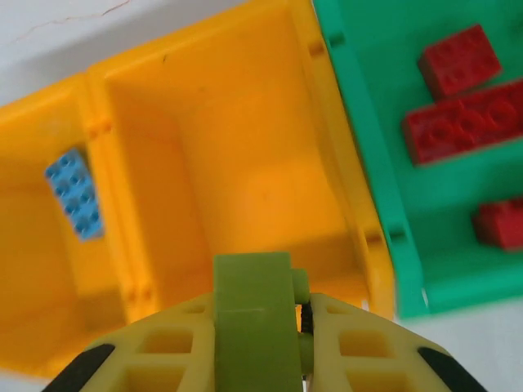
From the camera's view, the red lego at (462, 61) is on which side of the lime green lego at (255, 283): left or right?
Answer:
right
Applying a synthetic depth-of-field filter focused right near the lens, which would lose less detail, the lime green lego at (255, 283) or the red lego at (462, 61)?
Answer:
the lime green lego
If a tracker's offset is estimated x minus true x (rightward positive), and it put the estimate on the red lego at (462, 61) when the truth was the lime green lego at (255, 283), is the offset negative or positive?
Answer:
positive
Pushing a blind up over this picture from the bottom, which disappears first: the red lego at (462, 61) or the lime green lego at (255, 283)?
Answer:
the lime green lego
